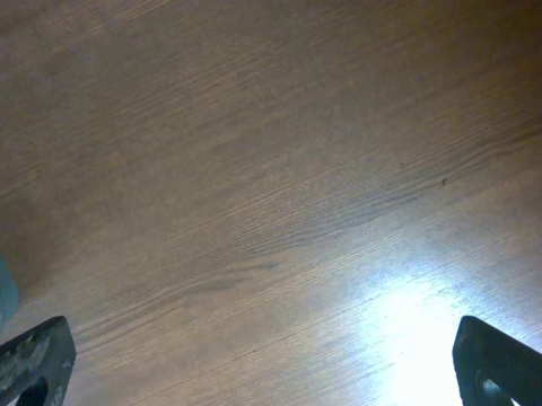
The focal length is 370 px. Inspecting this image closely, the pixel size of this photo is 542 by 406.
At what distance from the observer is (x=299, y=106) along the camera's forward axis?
1.175ft

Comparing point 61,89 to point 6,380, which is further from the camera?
point 61,89

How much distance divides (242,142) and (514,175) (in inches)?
11.09

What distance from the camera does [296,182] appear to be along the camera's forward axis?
364mm

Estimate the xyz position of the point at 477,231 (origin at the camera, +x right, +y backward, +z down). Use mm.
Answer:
(214, -381, 30)

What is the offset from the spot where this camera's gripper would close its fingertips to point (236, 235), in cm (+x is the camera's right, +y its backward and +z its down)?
(-3.3, -27.1, -0.3)

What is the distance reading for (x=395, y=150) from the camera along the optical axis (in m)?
0.368

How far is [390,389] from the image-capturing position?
1.284ft

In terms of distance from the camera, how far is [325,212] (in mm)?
369

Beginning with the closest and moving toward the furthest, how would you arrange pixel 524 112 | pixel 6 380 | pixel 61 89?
pixel 6 380 < pixel 61 89 < pixel 524 112

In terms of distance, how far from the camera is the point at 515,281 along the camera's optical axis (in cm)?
38.8

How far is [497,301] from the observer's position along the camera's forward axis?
0.389m

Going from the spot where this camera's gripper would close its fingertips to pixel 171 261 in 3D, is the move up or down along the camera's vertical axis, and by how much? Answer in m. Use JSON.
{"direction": "down", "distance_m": 0.023}

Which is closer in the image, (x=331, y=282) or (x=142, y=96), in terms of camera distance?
(x=142, y=96)

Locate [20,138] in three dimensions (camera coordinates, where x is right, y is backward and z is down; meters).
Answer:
(-0.239, -0.344, -0.062)

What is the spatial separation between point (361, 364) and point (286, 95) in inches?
11.39

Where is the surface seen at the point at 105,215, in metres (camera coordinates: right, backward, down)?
(-0.162, -0.356, 0.013)

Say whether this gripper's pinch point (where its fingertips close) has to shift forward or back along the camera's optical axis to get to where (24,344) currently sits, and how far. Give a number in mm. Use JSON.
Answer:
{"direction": "back", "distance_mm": 19}

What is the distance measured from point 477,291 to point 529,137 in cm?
16.9

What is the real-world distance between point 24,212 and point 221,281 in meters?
0.203

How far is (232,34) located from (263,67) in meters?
0.043

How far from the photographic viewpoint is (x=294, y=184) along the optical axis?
1.196 ft

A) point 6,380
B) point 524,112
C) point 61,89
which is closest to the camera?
point 6,380

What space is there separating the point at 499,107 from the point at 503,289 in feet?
0.623

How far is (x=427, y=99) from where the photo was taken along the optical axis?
0.365m

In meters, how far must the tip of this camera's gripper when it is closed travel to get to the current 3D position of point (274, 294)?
0.285

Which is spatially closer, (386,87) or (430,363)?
(386,87)
